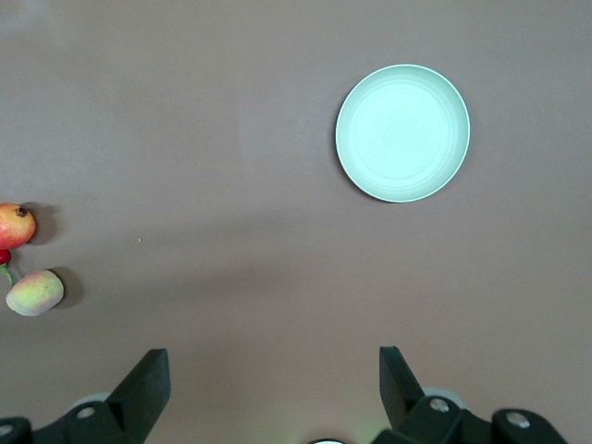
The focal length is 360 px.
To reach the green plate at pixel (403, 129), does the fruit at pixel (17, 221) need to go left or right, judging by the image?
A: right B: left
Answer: A: right
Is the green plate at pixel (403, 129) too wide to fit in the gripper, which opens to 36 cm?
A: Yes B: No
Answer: B: No
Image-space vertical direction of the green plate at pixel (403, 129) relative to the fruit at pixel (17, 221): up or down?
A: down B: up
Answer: B: up
